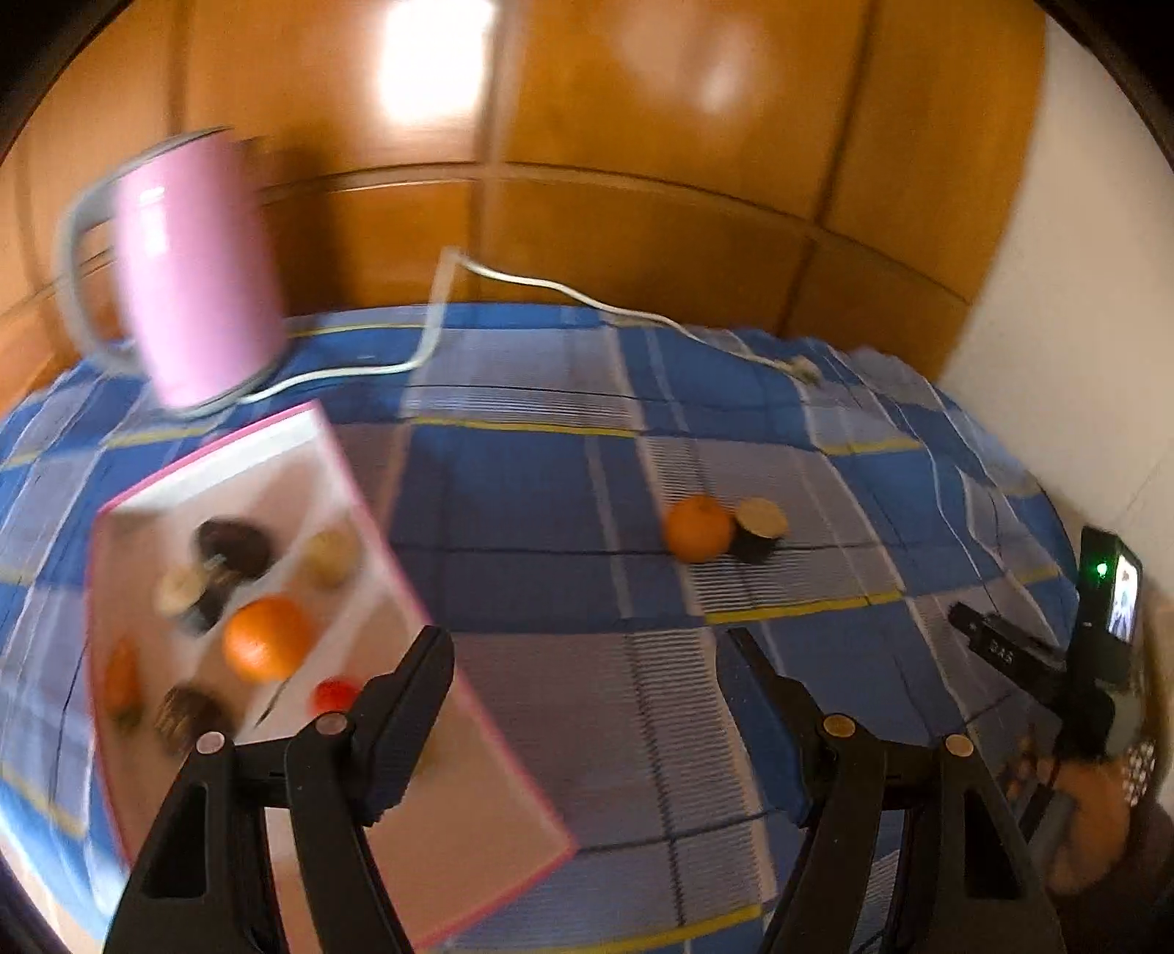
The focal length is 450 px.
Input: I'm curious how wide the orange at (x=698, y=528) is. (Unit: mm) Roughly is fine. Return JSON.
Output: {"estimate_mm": 41}
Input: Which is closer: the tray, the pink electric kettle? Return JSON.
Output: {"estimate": "tray"}
